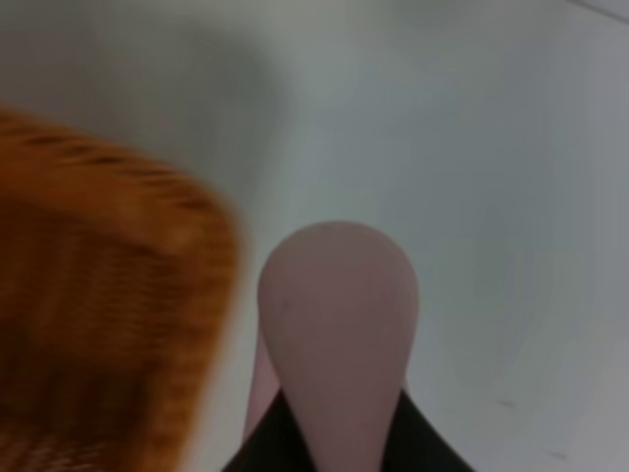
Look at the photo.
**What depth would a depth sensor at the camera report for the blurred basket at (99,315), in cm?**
33.2 cm.

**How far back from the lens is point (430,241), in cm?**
34.8 cm.

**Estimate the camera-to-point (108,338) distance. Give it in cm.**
33.2 cm.

